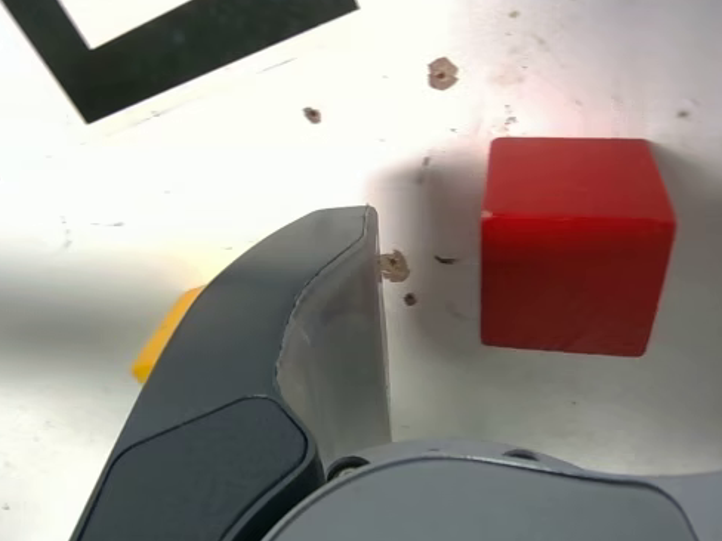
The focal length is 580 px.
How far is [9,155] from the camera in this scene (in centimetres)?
19.9

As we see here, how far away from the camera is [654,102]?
0.141 m

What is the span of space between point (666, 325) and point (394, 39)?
122mm

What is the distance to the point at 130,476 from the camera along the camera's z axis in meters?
0.069

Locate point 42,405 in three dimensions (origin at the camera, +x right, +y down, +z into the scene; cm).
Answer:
(-16.3, 6.9, 29.6)

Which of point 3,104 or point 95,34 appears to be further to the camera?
point 3,104

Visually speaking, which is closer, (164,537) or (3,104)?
(164,537)

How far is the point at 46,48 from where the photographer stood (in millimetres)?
170

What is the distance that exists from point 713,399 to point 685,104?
4.31 inches

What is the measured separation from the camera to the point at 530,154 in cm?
14.6

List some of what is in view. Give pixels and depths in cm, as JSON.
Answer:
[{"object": "red cube", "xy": [576, 246], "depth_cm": 12.4}]

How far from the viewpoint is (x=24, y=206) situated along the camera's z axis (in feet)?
0.696

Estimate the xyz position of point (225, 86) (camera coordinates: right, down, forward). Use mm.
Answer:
(-39, -53, 165)

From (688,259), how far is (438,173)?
77 millimetres

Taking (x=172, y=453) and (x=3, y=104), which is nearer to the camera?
(x=172, y=453)

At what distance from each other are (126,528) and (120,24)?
143 mm

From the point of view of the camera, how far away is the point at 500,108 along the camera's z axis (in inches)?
5.94

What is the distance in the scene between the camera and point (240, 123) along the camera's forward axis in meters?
0.171
